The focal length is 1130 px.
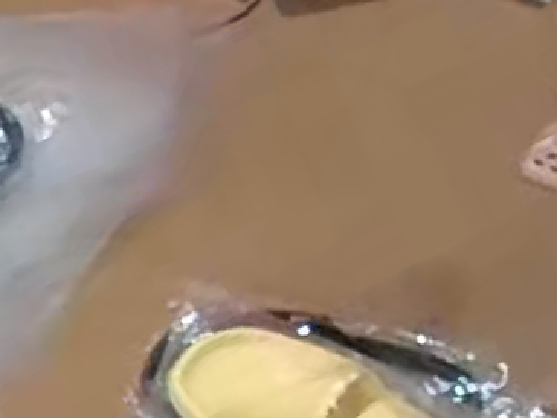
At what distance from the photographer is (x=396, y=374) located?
32.63 inches

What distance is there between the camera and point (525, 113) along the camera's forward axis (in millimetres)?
1050

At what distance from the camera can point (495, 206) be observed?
1072 millimetres

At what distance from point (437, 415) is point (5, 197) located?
1.415 feet

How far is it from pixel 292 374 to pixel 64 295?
0.273 m

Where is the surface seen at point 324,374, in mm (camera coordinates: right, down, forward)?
(31, 113, 765)

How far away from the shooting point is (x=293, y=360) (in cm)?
78.1

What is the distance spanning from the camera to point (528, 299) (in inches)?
43.10

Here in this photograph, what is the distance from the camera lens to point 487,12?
1109 mm

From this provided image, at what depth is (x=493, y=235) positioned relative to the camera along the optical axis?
109.0cm

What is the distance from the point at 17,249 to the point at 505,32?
49.7cm

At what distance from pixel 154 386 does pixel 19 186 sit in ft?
0.901

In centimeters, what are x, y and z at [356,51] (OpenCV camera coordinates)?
(7.9, -15.9, 115.2)

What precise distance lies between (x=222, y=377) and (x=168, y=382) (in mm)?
40

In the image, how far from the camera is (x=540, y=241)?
1051mm

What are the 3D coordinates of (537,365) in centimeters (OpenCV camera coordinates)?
(26.1, 15.7, 111.7)

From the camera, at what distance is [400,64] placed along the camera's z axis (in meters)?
1.132
